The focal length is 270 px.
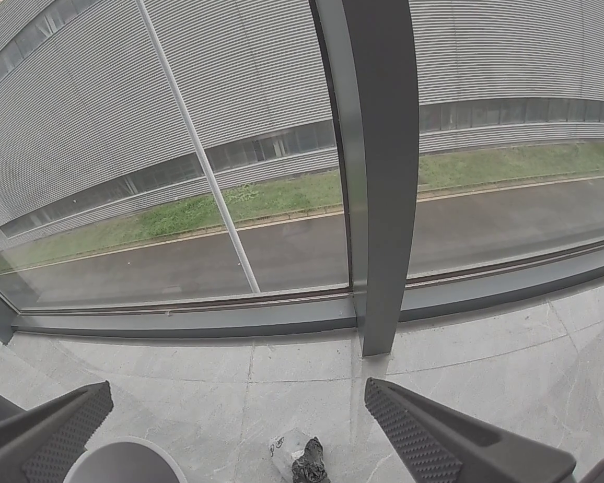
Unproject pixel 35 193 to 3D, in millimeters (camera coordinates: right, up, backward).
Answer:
(-635, 127, -447)

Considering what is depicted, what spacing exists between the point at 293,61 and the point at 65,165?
19.74 inches

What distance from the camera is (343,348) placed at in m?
0.608

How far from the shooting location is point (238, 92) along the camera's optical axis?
389 millimetres

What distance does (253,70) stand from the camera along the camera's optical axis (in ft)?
1.216

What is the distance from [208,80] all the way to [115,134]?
0.676 feet

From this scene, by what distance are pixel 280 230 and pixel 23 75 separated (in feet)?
2.034

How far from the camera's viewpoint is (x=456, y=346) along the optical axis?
564mm

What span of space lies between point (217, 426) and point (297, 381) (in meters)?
0.200

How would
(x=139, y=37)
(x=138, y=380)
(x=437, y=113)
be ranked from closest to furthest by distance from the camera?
(x=139, y=37)
(x=437, y=113)
(x=138, y=380)

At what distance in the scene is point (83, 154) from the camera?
413mm

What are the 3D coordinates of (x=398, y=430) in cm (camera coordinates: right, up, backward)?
(3.5, -6.0, -7.8)

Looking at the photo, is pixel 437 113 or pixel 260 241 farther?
pixel 260 241

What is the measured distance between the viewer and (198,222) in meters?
0.539

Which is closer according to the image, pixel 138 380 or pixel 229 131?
pixel 229 131

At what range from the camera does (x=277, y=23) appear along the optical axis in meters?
0.331

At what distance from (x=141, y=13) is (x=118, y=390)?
2.777 feet

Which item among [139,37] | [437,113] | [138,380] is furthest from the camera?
[138,380]

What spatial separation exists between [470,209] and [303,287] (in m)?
0.423

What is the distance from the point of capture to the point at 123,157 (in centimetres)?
43.1

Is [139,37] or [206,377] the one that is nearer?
[139,37]

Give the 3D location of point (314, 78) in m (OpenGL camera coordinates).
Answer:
(0.029, 0.248, -0.386)

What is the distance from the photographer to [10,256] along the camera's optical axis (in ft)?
1.855
